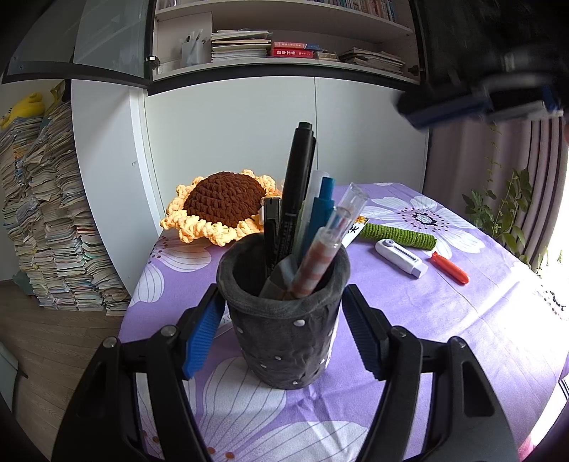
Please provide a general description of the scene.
A gripper is positioned around a dark gray cup filled with pens and similar items on a table with a purple floral covering. A crocheted sunflower-like object and several small items lie farther back on the table. White cabinets, shelves holding books and papers, tall stacks of paper, a curtain and a green plant are visible in the background.
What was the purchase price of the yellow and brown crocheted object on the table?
The photo cannot show its price.
At what distance from the camera does the tall black marker seen at x=297, y=185 appear (cm)?
The depth of the tall black marker seen at x=297, y=185 is 10.4 centimetres.
How far is point x=212, y=58 located from the white correction tape seen at x=402, y=258 (cm)?
A string stretched from point x=212, y=58 to the white correction tape seen at x=402, y=258 would measure 72.2 centimetres.
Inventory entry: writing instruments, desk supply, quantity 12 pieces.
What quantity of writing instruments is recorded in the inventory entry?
12 pieces.
